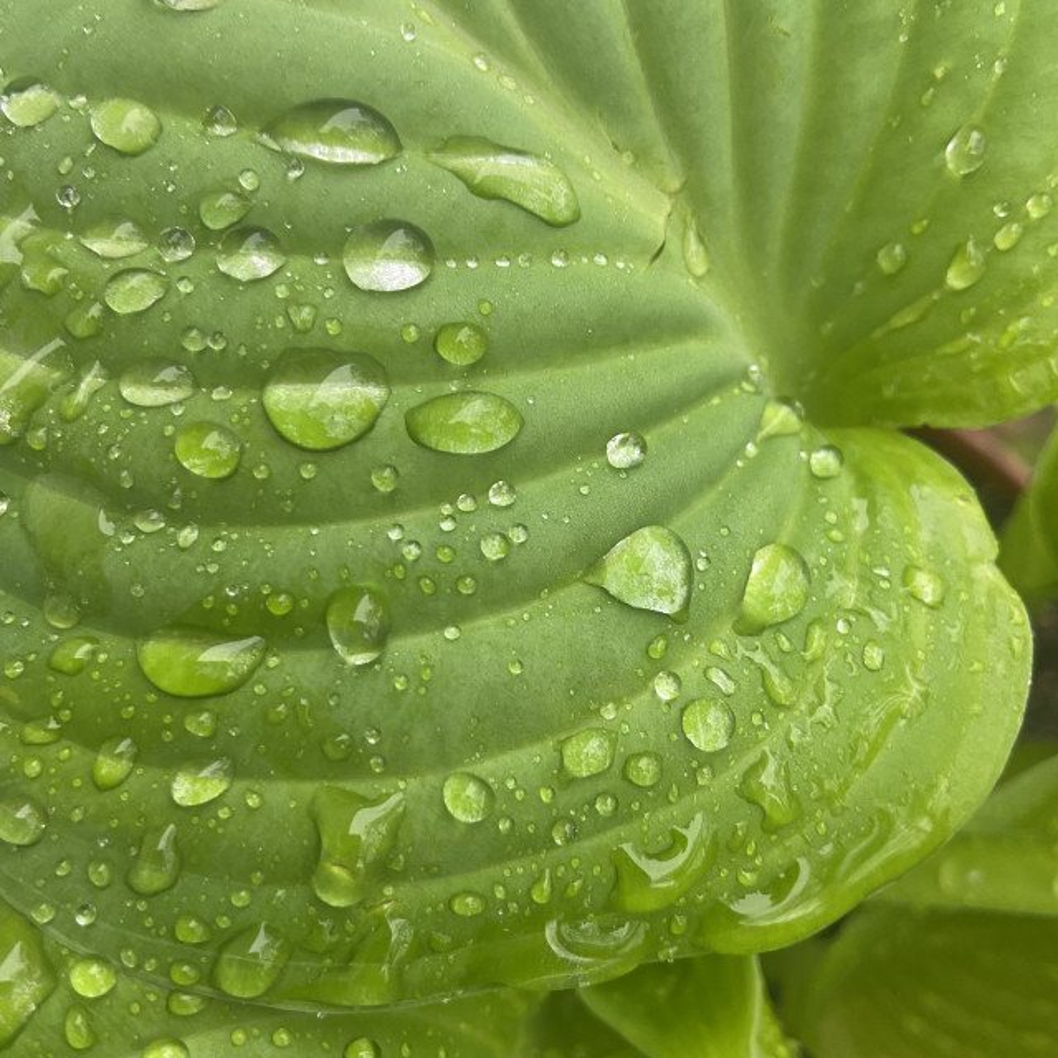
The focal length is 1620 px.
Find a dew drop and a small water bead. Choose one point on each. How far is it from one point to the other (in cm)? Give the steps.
Dew drop: pixel (334, 133), depth ≈ 12.0 cm
Small water bead: pixel (511, 177), depth ≈ 12.6 cm
Offset in the image plane ≈ 1.3 cm
Depth offset = 12.6 − 12.0 = 0.6 cm
Distance = √(offset in the image plane² + depth offset²) = √(1.3² + 0.6²) = 1.4 cm
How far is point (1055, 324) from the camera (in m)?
0.146
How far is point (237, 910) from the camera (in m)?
0.124
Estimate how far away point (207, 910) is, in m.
0.124
